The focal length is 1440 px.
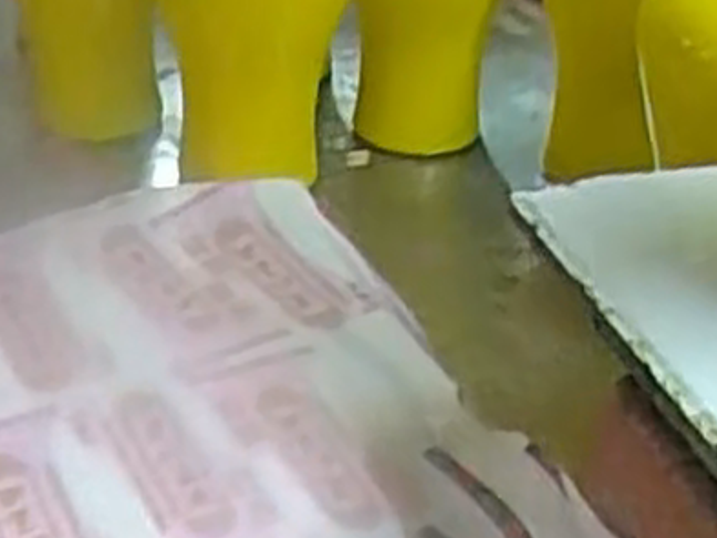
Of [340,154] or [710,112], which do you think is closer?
[710,112]

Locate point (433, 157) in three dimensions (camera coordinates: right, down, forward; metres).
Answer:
(0.042, -0.062, 0.799)

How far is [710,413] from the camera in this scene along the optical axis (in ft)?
1.340

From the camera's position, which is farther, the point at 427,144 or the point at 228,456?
the point at 427,144

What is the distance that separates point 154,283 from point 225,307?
0.038m

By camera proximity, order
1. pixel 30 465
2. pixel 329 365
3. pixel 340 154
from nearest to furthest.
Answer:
pixel 30 465, pixel 329 365, pixel 340 154

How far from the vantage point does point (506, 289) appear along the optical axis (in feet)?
2.287

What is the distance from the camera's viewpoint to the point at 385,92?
0.795 meters

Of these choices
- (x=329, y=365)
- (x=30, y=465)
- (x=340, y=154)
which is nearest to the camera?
(x=30, y=465)

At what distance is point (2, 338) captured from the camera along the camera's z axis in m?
0.645

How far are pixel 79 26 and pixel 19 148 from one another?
0.079 m

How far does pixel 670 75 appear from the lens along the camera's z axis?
1.938ft

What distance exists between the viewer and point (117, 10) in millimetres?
741

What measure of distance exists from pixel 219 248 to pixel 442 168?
0.148m

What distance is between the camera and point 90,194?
75.0cm

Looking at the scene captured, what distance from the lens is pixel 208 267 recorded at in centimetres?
69.0

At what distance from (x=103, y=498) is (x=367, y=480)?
100mm

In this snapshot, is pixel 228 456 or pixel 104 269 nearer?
pixel 228 456

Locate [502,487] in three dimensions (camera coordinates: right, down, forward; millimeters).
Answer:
(55, 82, 551)

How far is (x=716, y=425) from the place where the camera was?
1.329 feet

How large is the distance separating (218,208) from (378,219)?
0.305 ft

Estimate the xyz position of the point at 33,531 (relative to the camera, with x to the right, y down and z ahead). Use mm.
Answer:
(-117, 94, 539)

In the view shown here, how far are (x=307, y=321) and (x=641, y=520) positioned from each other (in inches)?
9.98
